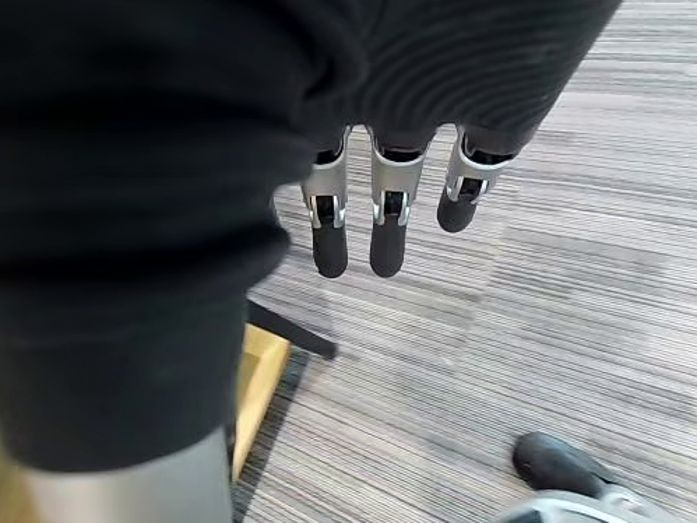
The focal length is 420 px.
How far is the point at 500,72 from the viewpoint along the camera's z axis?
0.073 m

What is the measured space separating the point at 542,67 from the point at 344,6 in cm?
4.2

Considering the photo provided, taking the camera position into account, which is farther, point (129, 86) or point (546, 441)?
point (546, 441)

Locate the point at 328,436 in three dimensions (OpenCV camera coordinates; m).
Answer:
(-0.029, 0.255, 0.605)

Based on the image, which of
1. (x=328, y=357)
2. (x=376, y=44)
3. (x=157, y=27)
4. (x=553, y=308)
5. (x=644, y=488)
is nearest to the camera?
(x=157, y=27)

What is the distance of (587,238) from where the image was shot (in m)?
0.564

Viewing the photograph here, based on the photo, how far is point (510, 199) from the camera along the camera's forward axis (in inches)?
24.65

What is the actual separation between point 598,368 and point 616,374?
0.020 m

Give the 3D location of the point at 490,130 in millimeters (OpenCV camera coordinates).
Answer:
(34, -31, 99)

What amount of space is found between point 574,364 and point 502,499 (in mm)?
189

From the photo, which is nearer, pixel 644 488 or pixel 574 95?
pixel 644 488

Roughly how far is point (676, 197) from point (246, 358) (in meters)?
0.609

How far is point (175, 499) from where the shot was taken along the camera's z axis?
2.18 inches

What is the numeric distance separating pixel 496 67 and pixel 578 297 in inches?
21.67

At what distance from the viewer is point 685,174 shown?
0.543m

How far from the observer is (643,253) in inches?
20.84

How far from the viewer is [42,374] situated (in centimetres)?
4.7

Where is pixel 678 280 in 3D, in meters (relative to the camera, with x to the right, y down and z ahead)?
(0.406, 0.023, 0.503)

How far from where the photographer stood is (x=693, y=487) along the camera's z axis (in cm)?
42.7

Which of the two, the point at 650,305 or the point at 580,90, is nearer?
the point at 650,305

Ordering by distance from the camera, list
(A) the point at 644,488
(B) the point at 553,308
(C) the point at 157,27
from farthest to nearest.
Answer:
1. (B) the point at 553,308
2. (A) the point at 644,488
3. (C) the point at 157,27

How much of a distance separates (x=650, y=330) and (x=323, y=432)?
0.452 m

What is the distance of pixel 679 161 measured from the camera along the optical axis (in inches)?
21.75
